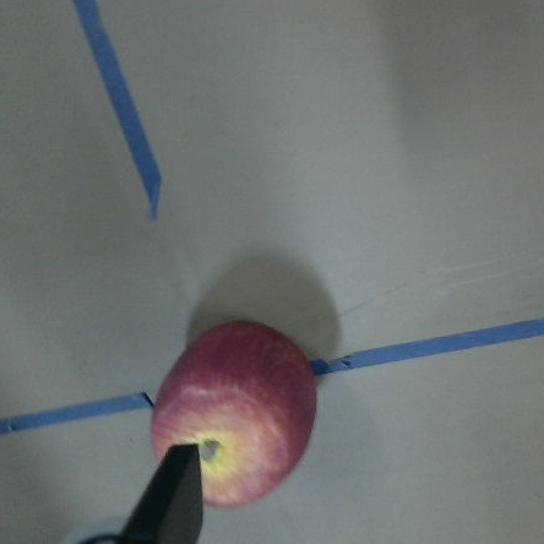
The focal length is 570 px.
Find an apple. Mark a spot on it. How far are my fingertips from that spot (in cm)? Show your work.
Where the fingertips would meet: pixel (370, 455), depth ≈ 16.0 cm
Apple: pixel (237, 396), depth ≈ 24.3 cm
Forward = object depth - fingertip depth = 24.3 - 16.0 = 8.3 cm
Right of the fingertips ≈ -5.1 cm
Down from the fingertips ≈ 0.5 cm
Total distance = sqrt(forward^2 + right^2 + down^2) = sqrt(8.3^2 + (-5.1)^2 + 0.5^2) = 9.8 cm
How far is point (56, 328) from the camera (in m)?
0.303
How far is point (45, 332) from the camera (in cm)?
30.5
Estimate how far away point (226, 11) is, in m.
0.238
